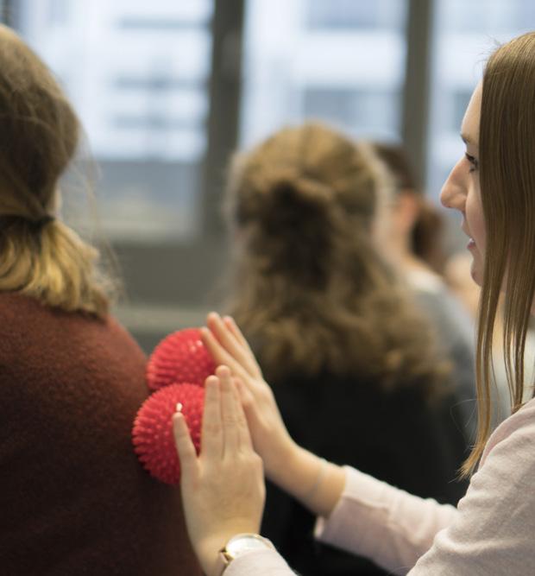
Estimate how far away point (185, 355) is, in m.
2.092
